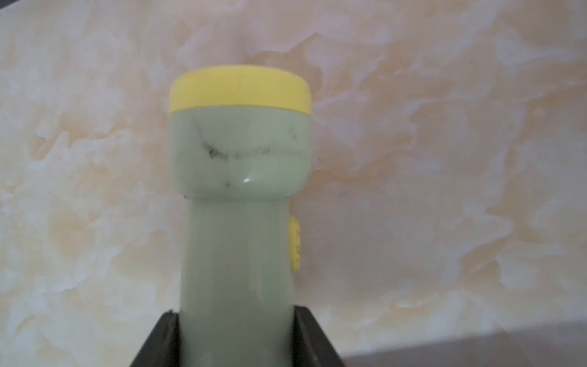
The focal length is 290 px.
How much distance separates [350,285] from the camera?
0.409 ft

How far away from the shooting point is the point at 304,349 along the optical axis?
0.08 metres

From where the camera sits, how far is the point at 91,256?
0.13 metres

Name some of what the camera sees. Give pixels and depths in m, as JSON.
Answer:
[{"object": "pale green flashlight", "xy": [238, 227], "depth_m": 0.081}]

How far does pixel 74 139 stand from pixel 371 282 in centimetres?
15.8

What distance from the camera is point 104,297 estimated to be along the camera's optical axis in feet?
0.43

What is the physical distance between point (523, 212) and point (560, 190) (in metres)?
0.01

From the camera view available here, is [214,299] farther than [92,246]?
No

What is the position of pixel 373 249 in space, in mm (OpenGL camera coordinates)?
(30, -24, -125)

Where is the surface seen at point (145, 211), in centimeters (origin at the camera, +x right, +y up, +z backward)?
(-7.3, -1.3, -13.1)

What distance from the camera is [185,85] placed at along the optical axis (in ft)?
0.26

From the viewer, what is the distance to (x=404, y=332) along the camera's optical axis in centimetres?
12.3

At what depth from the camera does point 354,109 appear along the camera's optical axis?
129 millimetres

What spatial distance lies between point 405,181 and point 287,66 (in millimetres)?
68

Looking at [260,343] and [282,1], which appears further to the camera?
[282,1]

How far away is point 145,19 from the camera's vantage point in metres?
0.14

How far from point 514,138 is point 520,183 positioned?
16mm
